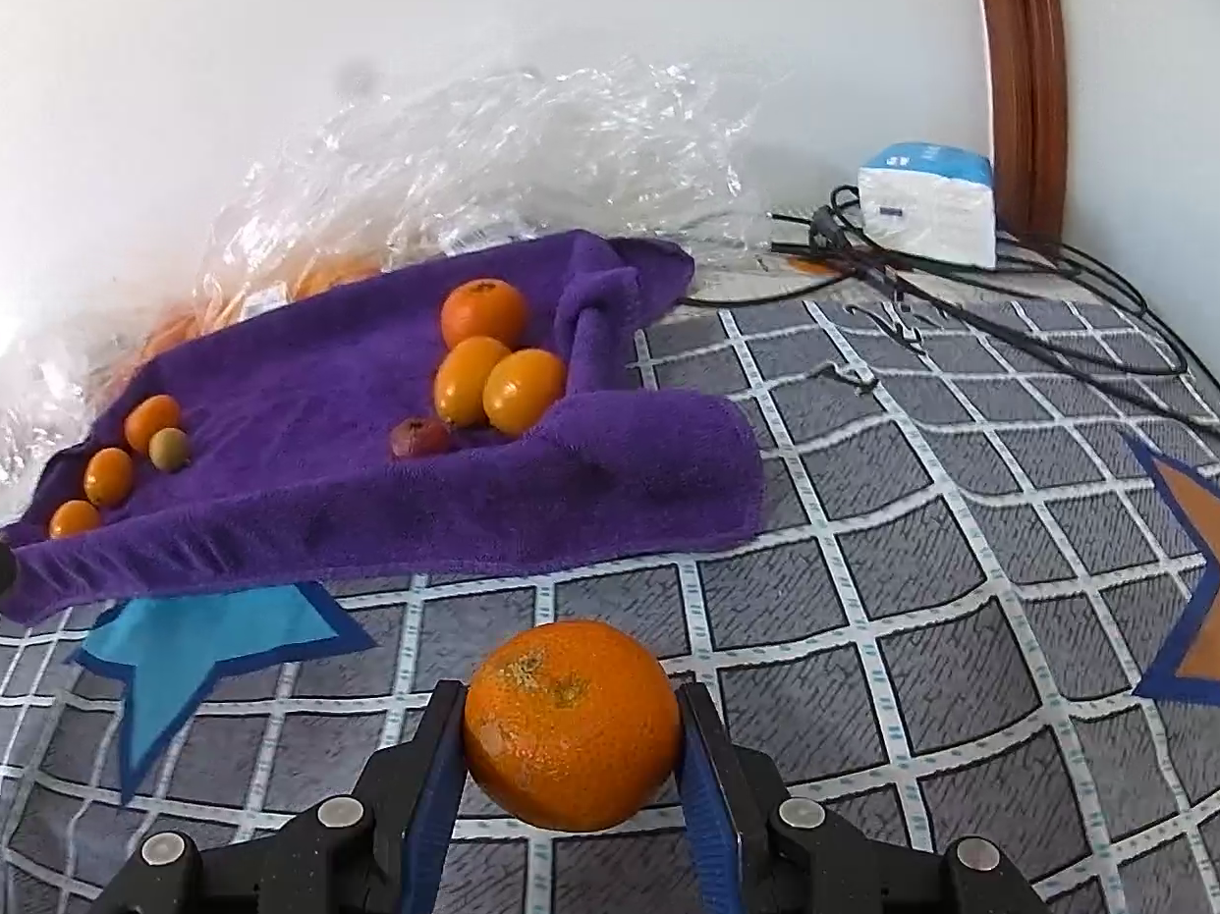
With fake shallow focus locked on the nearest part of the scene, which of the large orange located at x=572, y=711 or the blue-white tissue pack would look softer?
The blue-white tissue pack.

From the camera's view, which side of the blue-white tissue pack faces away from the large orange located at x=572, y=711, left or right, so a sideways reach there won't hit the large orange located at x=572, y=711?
Right.

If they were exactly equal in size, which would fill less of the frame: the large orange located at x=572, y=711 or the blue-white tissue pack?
The blue-white tissue pack.

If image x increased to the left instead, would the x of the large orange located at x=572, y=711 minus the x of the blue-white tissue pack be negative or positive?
Positive.

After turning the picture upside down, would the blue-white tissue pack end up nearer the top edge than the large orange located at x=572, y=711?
No.

